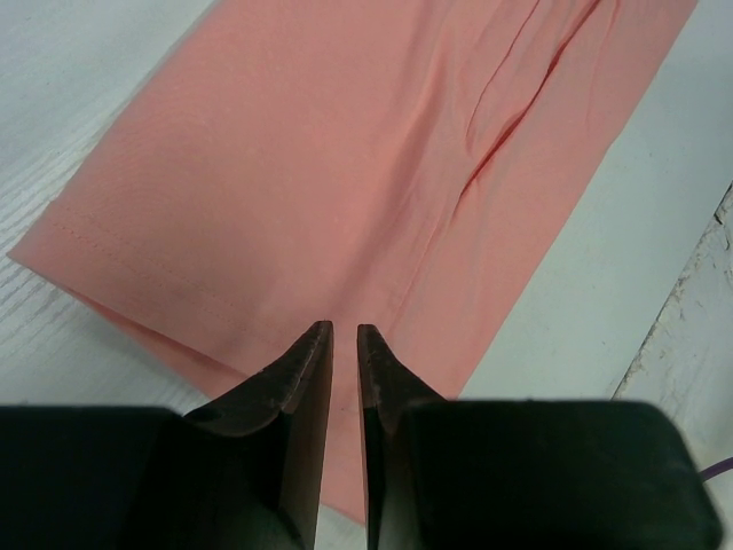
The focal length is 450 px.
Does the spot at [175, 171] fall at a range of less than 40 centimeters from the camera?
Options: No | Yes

Yes

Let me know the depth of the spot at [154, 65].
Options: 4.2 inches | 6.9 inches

6.9 inches

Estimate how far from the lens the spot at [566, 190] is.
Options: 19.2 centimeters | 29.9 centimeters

29.9 centimeters

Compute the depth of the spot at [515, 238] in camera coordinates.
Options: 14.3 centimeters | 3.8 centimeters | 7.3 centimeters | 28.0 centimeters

28.0 centimeters

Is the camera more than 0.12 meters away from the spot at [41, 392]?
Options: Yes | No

Yes

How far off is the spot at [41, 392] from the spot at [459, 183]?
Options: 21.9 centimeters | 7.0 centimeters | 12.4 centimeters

21.9 centimeters

